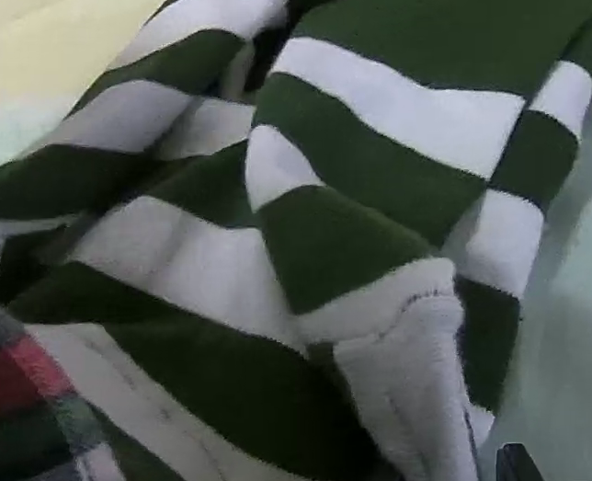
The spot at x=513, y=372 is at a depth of 19 centimeters.
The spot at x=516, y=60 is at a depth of 22 centimeters.
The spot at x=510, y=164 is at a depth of 20 centimeters.
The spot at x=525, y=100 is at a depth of 21 centimeters.
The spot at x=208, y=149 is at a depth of 24 centimeters.
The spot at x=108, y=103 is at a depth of 24 centimeters.
